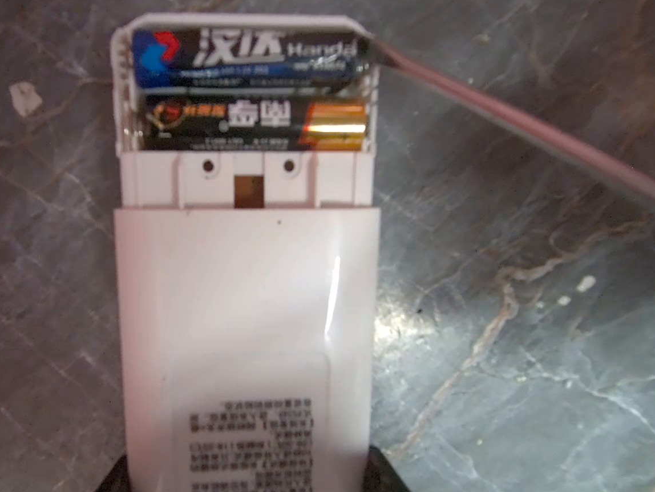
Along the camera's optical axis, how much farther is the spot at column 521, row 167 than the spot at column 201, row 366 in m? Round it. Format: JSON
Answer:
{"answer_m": 0.03}
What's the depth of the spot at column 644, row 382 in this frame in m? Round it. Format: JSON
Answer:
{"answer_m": 0.11}
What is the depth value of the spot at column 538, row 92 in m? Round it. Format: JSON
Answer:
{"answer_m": 0.10}
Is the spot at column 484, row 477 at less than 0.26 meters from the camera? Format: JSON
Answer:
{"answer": true}
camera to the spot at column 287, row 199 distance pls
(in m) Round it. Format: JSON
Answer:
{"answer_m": 0.07}
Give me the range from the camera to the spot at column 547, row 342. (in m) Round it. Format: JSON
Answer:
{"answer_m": 0.11}
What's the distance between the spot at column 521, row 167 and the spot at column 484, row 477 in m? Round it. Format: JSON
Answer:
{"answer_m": 0.07}
